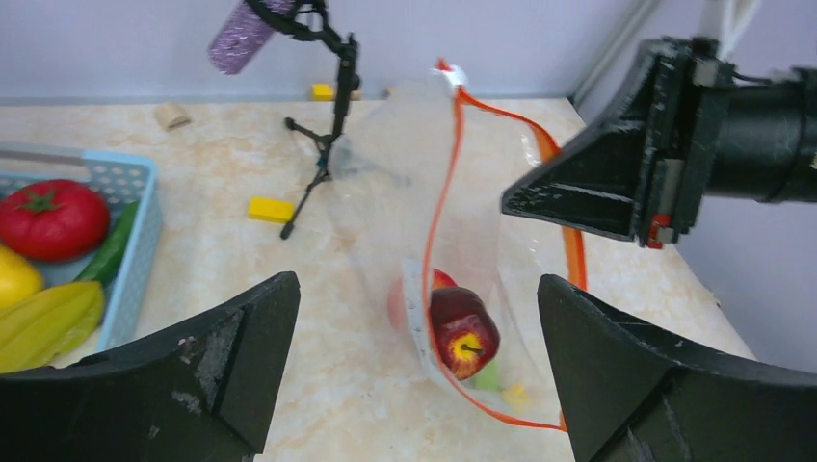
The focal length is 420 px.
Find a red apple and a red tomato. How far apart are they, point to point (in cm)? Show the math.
Red apple: at (466, 332), depth ≈ 31.3 cm
Red tomato: at (55, 216), depth ≈ 36.9 cm
Difference in the image plane ≈ 37.3 cm
Depth difference = 36.9 − 31.3 = 5.6 cm
Total distance = √(difference in the image plane² + depth difference²) = √(37.3² + 5.6²) = 37.7 cm
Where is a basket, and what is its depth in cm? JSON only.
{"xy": [118, 173], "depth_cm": 40.8}
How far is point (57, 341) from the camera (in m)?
0.338
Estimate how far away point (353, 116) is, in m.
0.648
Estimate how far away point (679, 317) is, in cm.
60.9
